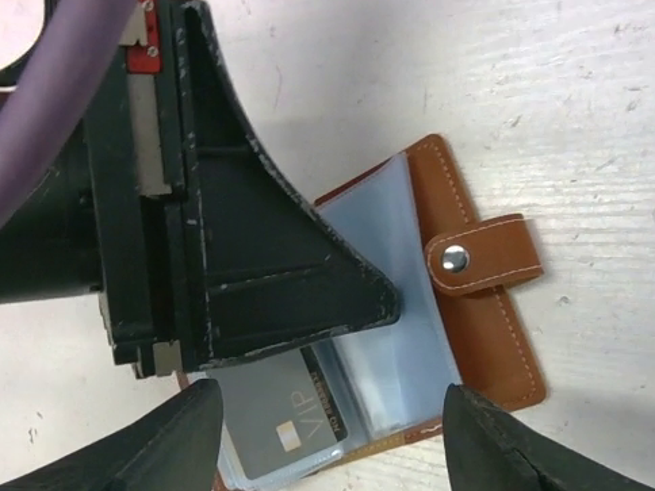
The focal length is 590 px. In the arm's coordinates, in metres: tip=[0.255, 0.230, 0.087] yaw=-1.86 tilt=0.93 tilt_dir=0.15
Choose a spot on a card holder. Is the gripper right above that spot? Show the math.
Card holder: pixel (487, 337)
Where the gripper would land: (436, 361)
Offset right in the picture ≈ 0.018 m
Offset up in the picture ≈ 0.009 m
Picture right, in the arm's axes = (cos(yaw), sin(yaw)) = (cos(-1.86), sin(-1.86)) = (-0.285, -0.958)
Picture up, in the arm's axes = (-sin(yaw), cos(yaw)) = (0.958, -0.285)
Move = offset right × picture right + offset up × picture up = 0.018 × (-0.285, -0.958) + 0.009 × (0.958, -0.285) = (0.003, -0.020) m
Target = tip + move = (0.255, 0.230) + (0.003, -0.020) = (0.258, 0.210) m
Distance to move = √(0.003² + (-0.020)²) = 0.02022 m
Lined up (within 0.02 m)? 0.02022 ≥ 0.02, so no
